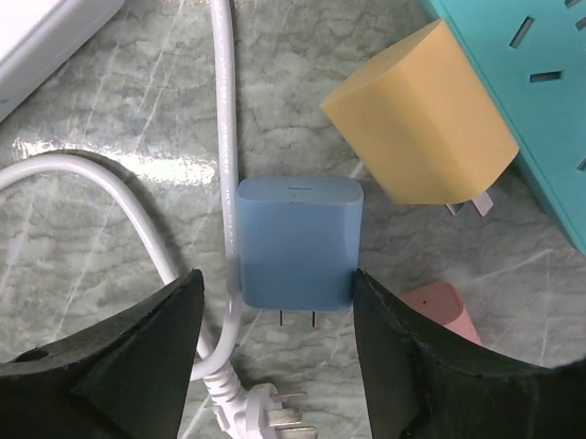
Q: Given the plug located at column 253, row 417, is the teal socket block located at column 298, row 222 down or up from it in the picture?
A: up
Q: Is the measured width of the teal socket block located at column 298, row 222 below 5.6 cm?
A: yes
